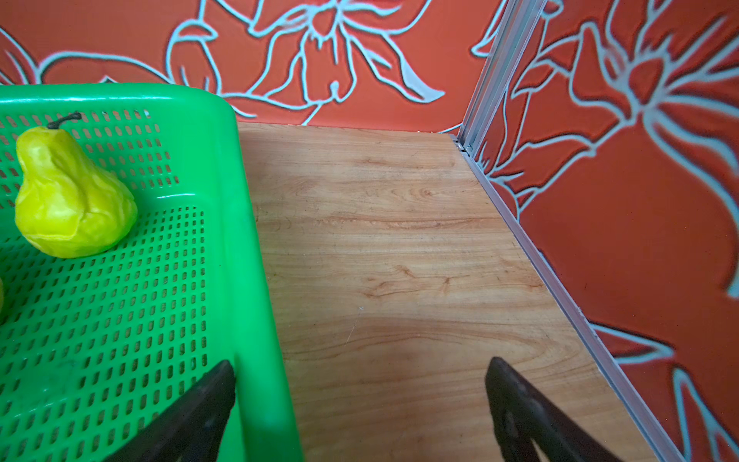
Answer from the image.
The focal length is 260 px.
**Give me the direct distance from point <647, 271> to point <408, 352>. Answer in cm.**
approx. 22.0cm

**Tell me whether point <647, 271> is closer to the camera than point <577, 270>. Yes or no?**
yes

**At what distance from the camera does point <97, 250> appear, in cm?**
approx. 20.0cm

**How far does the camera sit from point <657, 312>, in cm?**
approx. 21.7cm

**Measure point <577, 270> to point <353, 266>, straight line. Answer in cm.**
approx. 24.7cm

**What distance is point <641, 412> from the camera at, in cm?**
approx. 20.9cm

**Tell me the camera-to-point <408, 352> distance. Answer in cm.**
approx. 20.7cm

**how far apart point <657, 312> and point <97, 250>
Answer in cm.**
approx. 45.6cm

